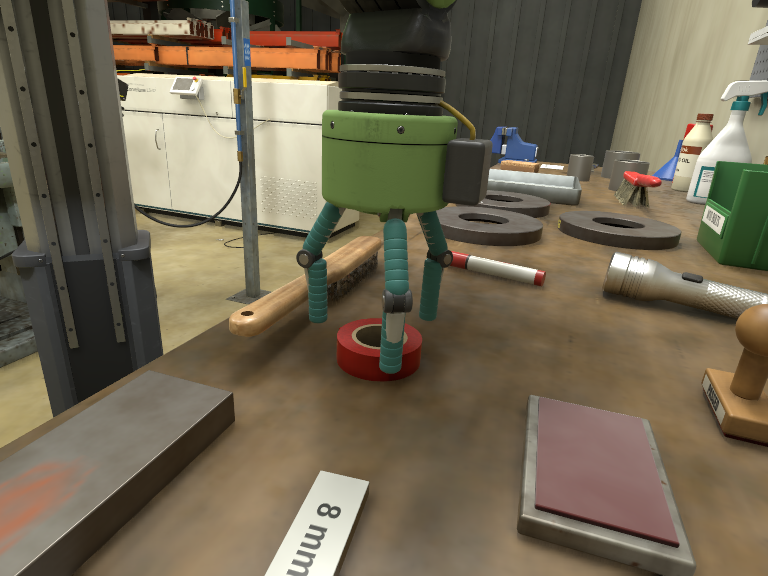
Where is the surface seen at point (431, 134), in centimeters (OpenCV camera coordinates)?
(2.6, -8.5, 26.4)

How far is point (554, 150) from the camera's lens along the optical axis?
6467mm

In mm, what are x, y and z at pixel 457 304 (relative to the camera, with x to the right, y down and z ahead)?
(71, 16, 463)

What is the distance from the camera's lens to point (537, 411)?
0.284 m

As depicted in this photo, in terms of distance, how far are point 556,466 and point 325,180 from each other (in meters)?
0.203

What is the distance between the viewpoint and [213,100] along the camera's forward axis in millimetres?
3807

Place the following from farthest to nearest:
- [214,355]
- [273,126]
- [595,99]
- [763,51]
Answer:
1. [595,99]
2. [273,126]
3. [763,51]
4. [214,355]

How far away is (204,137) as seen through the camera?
12.953 ft

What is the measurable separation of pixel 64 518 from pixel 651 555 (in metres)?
0.235

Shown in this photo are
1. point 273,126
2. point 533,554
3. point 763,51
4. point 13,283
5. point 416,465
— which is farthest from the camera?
point 273,126

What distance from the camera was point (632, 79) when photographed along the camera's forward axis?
16.355 feet

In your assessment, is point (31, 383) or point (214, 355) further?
point (31, 383)

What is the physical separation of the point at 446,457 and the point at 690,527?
0.382 feet

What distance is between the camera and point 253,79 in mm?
3726

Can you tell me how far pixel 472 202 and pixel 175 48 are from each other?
5.452m

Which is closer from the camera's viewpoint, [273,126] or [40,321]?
[40,321]

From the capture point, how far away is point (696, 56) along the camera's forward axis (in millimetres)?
2178

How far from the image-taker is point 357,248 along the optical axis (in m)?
0.497

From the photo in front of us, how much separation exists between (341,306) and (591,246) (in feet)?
1.427

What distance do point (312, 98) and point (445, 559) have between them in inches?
144.55

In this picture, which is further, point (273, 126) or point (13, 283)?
point (273, 126)

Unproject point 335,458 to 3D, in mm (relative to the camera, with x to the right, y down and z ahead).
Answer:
(-26, 90, 253)

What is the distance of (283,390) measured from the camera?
0.310 m
